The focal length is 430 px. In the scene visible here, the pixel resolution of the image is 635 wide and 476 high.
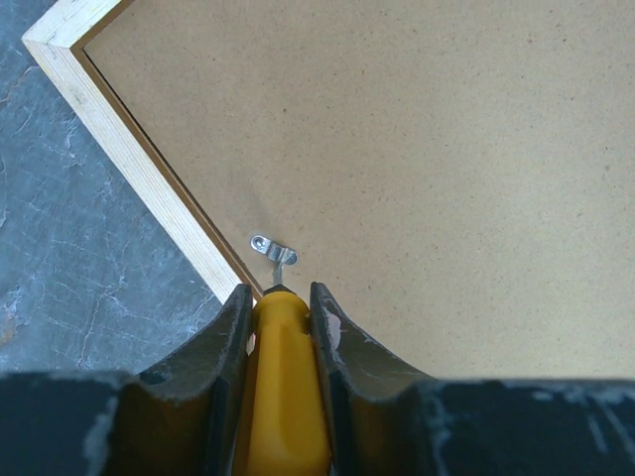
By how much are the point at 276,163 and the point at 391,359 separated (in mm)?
120

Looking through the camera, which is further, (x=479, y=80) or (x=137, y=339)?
(x=137, y=339)

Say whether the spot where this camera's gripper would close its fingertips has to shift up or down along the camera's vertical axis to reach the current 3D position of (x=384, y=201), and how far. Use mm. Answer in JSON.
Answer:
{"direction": "up", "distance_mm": 35}

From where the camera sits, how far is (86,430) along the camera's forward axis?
30mm

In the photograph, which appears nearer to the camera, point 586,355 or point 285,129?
point 285,129

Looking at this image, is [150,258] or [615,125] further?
[150,258]

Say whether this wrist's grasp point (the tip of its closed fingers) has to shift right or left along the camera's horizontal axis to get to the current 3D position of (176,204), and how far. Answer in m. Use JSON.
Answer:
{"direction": "left", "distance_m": 0.050}

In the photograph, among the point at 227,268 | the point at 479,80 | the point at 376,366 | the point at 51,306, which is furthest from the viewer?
the point at 51,306

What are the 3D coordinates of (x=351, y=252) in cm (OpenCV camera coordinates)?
(1.5, 0.7, 19.7)

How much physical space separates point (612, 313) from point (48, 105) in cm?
27.4

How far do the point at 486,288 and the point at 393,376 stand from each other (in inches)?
5.50

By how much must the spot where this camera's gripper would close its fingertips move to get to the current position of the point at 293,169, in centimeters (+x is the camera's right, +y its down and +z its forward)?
(0.1, -4.9, 3.7)

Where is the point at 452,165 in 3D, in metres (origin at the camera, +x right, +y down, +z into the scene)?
(0.056, -0.030, 0.182)

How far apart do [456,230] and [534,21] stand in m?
0.084

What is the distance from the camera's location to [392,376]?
0.244 ft

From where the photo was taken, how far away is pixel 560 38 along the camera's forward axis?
0.165 metres

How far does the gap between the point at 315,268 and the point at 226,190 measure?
5.4 centimetres

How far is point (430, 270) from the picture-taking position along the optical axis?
198 millimetres

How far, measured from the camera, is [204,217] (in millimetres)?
195

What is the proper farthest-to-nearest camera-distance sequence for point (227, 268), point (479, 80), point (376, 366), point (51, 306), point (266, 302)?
point (51, 306) > point (227, 268) > point (479, 80) > point (266, 302) > point (376, 366)

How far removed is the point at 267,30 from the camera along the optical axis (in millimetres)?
169

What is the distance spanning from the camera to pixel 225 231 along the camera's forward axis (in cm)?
19.6

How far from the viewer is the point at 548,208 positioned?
0.611 ft

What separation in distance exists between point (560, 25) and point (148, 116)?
16.5 cm

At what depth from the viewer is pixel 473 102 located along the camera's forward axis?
0.571 feet

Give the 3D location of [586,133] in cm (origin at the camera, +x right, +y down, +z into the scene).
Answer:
(10.6, -4.1, 17.6)

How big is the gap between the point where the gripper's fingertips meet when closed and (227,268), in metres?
0.055
